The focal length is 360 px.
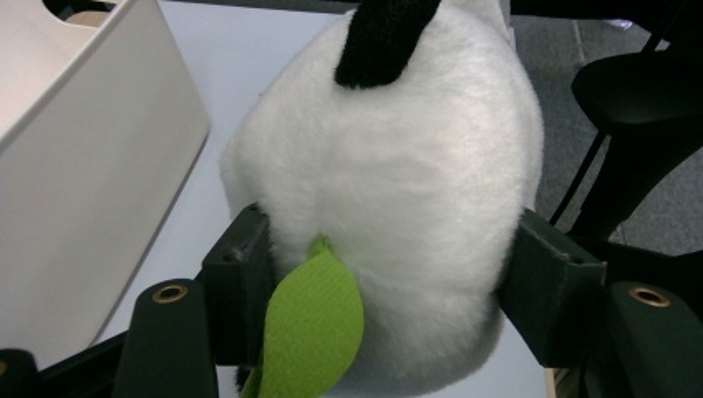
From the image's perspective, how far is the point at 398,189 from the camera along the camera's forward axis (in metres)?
0.077

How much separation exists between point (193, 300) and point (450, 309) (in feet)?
0.177

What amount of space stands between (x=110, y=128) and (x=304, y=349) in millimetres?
217

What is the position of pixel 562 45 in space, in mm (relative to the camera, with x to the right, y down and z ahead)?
(883, -642, 1493)

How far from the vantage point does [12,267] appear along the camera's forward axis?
0.179 metres

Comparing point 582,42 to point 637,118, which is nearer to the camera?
point 637,118

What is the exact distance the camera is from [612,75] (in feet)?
1.144

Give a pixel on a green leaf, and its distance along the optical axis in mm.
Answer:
(310, 325), 75 mm

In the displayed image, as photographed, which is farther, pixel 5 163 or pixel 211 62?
pixel 211 62

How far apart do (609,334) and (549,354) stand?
0.013 meters

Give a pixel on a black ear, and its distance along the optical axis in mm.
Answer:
(377, 37), 75 mm

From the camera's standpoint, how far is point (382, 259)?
0.080 meters

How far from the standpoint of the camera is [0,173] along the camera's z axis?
163 millimetres

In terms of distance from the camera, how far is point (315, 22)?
435mm

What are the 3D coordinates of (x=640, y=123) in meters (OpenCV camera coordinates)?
(0.258, -0.067, 0.318)

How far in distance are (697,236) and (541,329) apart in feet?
4.500

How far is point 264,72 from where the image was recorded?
0.393m

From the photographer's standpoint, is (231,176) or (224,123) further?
(224,123)

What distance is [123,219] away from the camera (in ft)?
0.818
